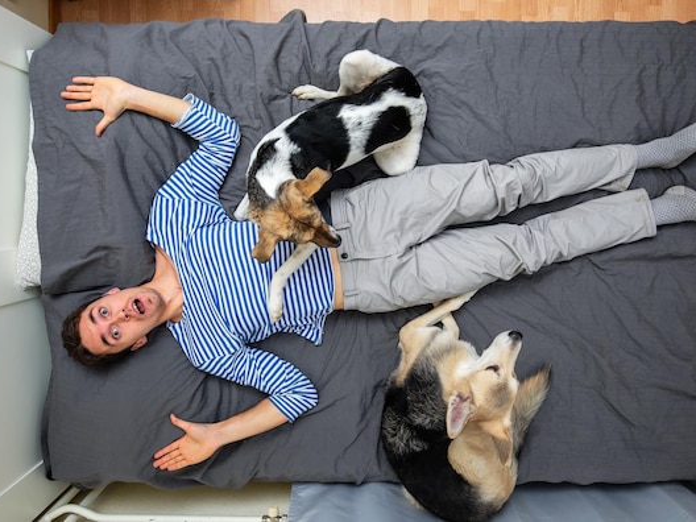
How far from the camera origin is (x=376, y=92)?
2359 millimetres

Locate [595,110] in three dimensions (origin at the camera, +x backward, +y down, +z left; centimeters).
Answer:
(-263, -67, -109)

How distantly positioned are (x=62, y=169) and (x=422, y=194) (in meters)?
1.55

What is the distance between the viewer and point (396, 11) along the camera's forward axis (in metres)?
3.25

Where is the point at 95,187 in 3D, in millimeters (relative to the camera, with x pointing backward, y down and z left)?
(-2585, -316, 1090)

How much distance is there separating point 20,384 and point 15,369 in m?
0.07

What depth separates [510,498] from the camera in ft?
8.88

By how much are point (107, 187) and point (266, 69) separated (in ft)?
2.82

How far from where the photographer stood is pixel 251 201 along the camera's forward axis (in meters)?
2.25

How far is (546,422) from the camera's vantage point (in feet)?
8.76

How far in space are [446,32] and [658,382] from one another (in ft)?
6.00

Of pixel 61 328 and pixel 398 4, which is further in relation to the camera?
pixel 398 4

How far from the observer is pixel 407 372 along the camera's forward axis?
252cm

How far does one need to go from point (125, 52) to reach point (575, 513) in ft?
9.22

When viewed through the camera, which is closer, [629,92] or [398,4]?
[629,92]

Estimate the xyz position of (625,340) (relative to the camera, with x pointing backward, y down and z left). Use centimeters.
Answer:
(-265, 36, -124)

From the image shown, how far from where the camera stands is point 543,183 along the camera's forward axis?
2.51m

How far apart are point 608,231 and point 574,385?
0.70 meters

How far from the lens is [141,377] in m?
2.61

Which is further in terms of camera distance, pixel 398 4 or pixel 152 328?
pixel 398 4

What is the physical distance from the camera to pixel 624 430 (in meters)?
2.67
